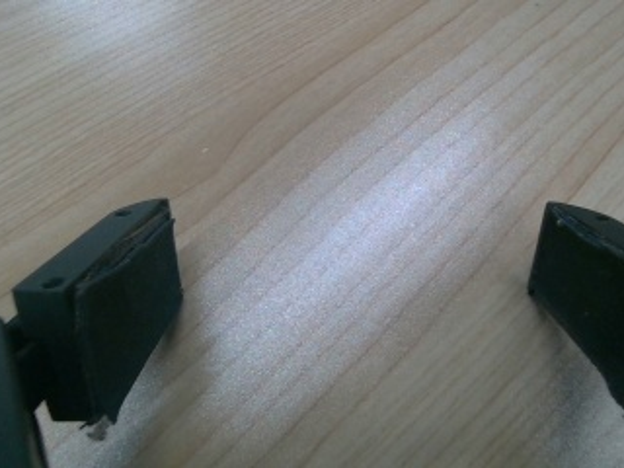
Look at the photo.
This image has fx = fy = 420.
1. what depth is pixel (x=595, y=77) at
Answer in centimeters. Reply in plain English.
Looks like 12.8 centimeters.
2. How far away does pixel (x=572, y=320) sit from the point where this was shot? Answer in centimeters. Reply in plain English.
About 7.8 centimeters.
3. What distance is there between pixel (x=572, y=320) and pixel (x=73, y=147)? Answer in centimeters. Reply in plain English.
It's about 13.0 centimeters.
